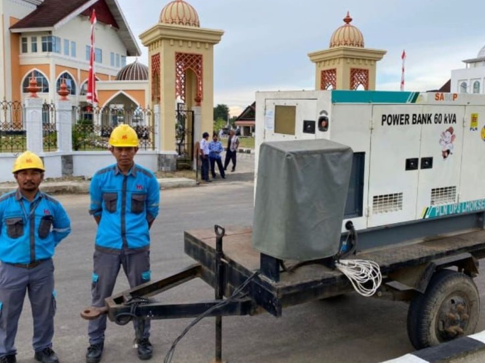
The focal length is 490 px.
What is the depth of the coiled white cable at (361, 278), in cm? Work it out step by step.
Endpoints: (336, 268), (380, 268)
Physical span ≈ 29.5 cm
Apparent span = 380 - 336 = 44 px
Distance = focal length * physical span / apparent span = 490 * 29.5 / 44 = 328.5 cm
